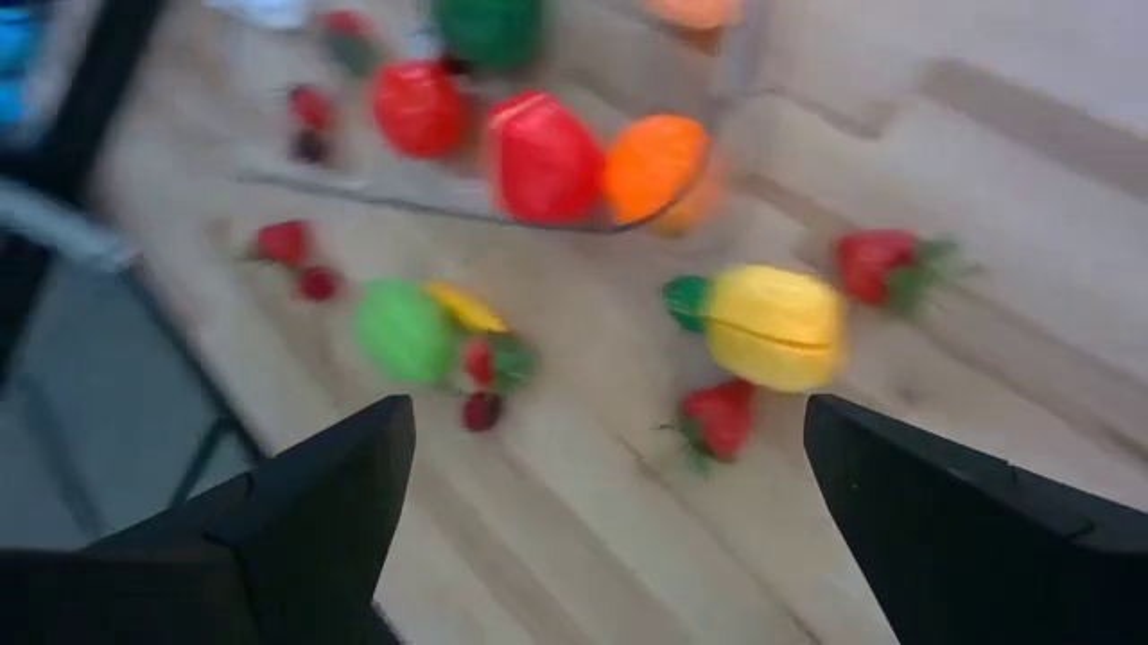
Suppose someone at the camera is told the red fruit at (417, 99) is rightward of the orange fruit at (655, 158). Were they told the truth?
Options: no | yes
no
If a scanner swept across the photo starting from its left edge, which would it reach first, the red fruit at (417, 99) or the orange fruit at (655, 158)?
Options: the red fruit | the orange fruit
the red fruit
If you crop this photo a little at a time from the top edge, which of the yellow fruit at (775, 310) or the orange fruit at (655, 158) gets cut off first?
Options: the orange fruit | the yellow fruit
the orange fruit
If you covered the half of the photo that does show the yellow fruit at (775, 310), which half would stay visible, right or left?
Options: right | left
left
